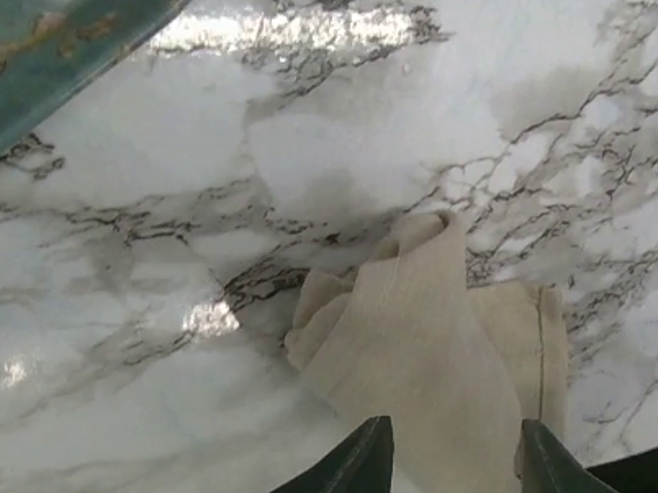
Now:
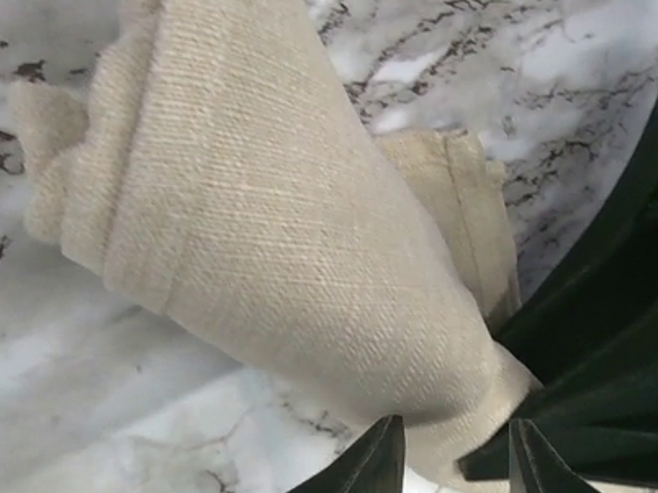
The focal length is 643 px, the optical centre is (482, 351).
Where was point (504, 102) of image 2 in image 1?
[570, 266]
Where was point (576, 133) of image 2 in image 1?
[612, 288]
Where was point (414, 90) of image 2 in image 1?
[520, 257]
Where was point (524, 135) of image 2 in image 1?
[580, 287]
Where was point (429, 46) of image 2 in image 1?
[533, 231]
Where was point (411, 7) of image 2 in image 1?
[527, 209]
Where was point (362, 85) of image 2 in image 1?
[492, 253]
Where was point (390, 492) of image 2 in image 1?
on the gripper
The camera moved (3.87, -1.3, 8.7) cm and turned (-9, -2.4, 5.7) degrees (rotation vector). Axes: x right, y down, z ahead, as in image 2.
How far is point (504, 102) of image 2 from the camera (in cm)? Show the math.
Match in image 1: (570, 266)
Lens distortion: small
Corrected for the turn = (570, 266) rotated by (9, 2.4, -5.7) degrees = (587, 149)
Shift in x = 587 - 504 = 83 px
Pixels from centre = 587 - 482 = 105 px
Depth = (focal length × move right - pixels from centre × move ahead) / shift = (643 × 3.87 - 105 × 8.7) / 83 = (2488.41 - 913.5) / 83 = 1574.91 / 83 = 19.0 cm
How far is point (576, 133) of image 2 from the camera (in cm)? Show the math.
Match in image 1: (612, 288)
Lens distortion: small
Corrected for the turn = (612, 288) rotated by (9, 2.4, -5.7) degrees = (632, 168)
Shift in x = 632 - 576 = 56 px
Pixels from centre = 632 - 482 = 150 px
Depth = (focal length × move right - pixels from centre × move ahead) / shift = (643 × 3.87 - 150 × 8.7) / 56 = (2488.41 - 1305) / 56 = 1183.41 / 56 = 21.1 cm
